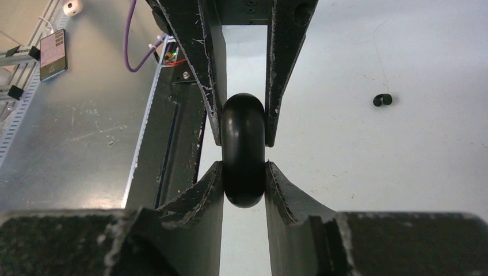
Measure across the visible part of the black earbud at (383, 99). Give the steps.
Actual span ≈ 2.8 cm
Opposite edges: (373, 101), (392, 98)
Span in pixels = √((392 - 373)² + (101 - 98)²) = 19 px
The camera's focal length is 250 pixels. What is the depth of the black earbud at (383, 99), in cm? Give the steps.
Depth = focal length · actual span / span in pixels = 250 · 2.8 / 19 = 36.8 cm
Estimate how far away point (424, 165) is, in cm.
34.3
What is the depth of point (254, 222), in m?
0.368
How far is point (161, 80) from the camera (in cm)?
51.5
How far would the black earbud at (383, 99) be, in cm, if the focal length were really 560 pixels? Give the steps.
Depth = focal length · actual span / span in pixels = 560 · 2.8 / 19 = 82.5 cm
